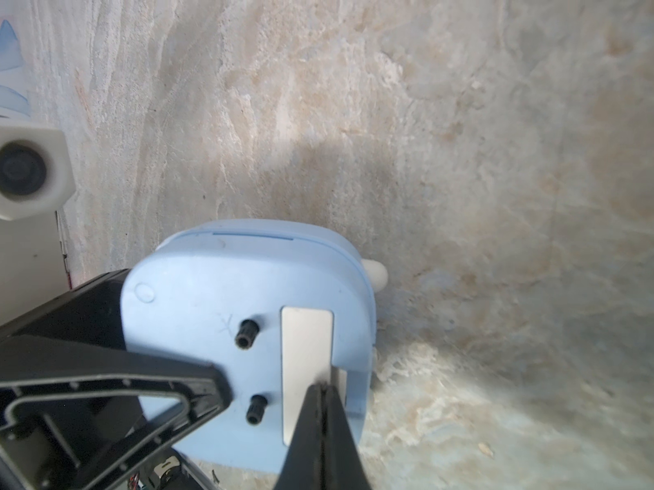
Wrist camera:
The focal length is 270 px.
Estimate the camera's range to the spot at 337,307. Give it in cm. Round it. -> 9 centimeters
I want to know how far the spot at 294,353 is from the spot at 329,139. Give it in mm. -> 89 millimeters
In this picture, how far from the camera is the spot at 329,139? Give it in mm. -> 128 millimeters
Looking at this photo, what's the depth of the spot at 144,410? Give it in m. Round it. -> 0.10 meters
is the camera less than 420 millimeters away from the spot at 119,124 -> yes
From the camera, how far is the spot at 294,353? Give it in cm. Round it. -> 9 centimeters
